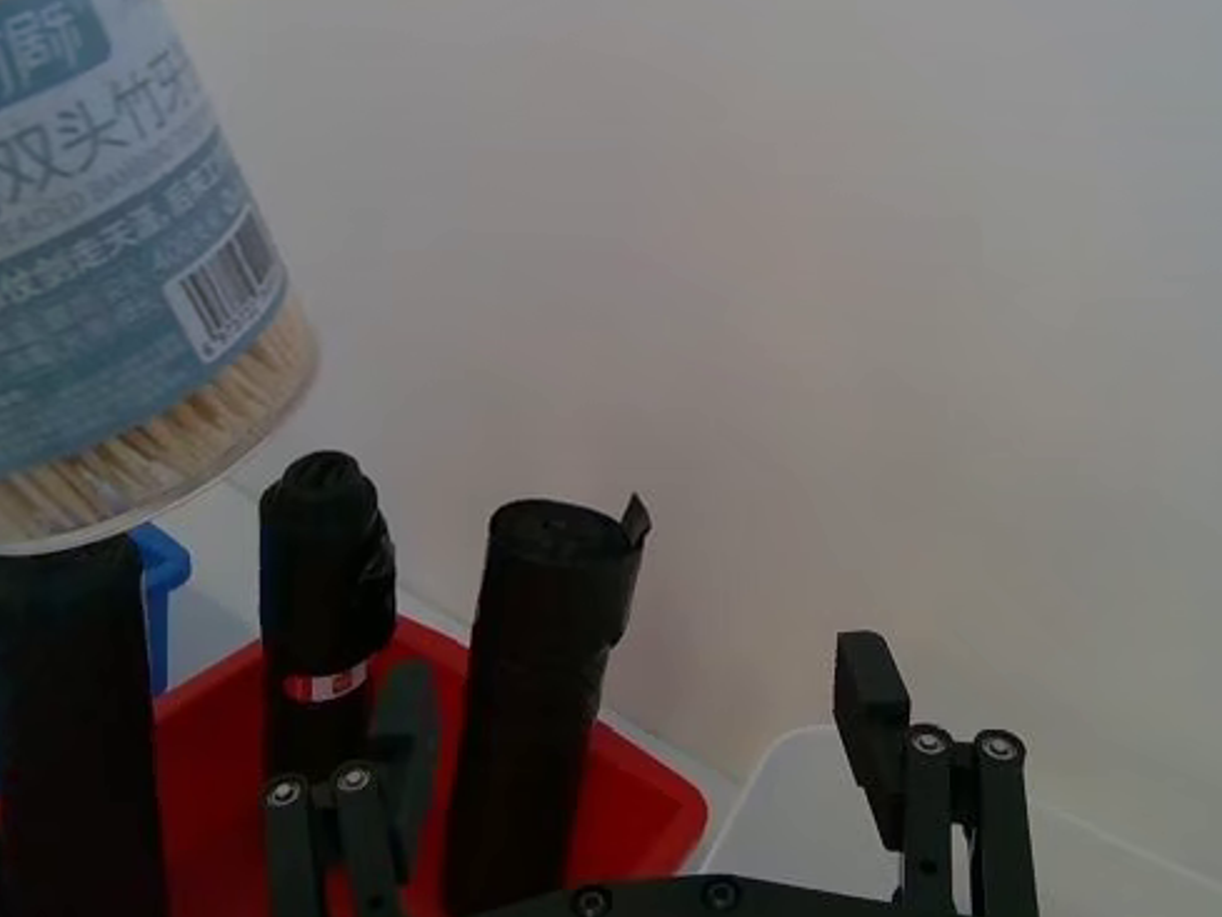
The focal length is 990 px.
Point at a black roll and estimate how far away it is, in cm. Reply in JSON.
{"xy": [563, 563], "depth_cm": 29.1}
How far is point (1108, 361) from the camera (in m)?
0.318
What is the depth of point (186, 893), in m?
0.345
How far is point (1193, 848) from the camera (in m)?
0.345
